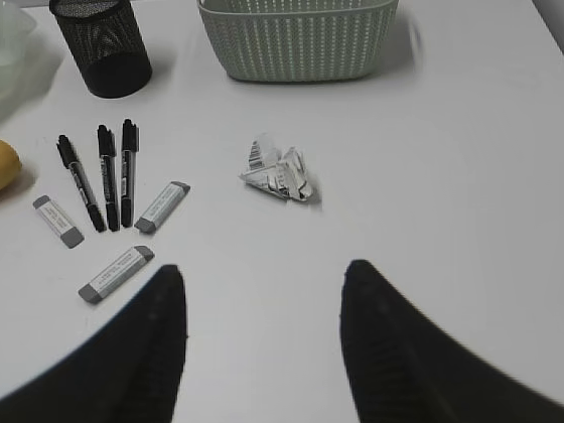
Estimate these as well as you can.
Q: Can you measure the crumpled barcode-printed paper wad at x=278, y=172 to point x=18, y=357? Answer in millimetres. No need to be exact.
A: 250 mm
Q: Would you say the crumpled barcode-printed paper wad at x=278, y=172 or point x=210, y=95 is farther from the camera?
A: point x=210, y=95
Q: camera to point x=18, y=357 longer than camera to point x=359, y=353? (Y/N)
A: Y
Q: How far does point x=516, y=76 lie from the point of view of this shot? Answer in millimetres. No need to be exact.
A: 502 mm
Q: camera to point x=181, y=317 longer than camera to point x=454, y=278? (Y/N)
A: N
